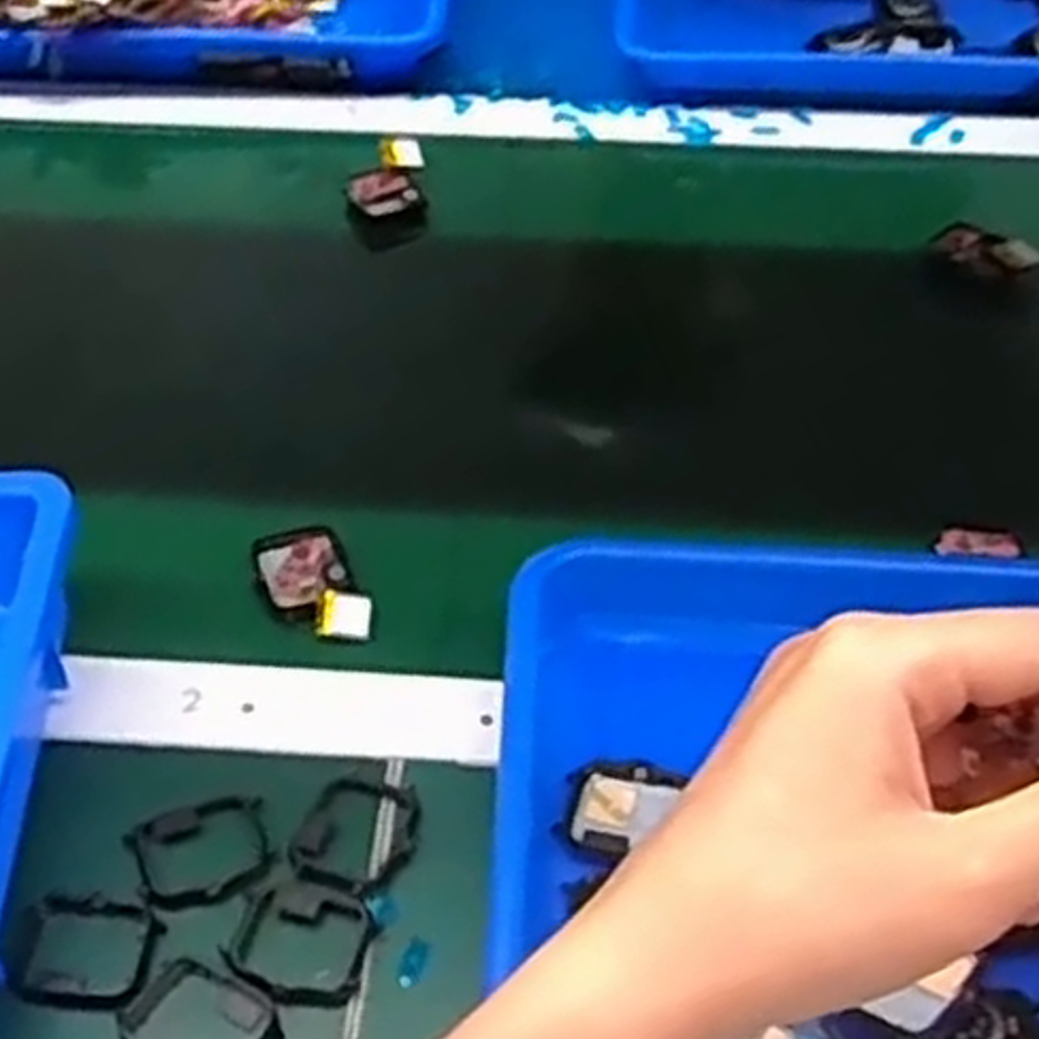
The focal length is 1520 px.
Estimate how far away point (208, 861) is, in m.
0.520
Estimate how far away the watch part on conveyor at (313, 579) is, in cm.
60.3
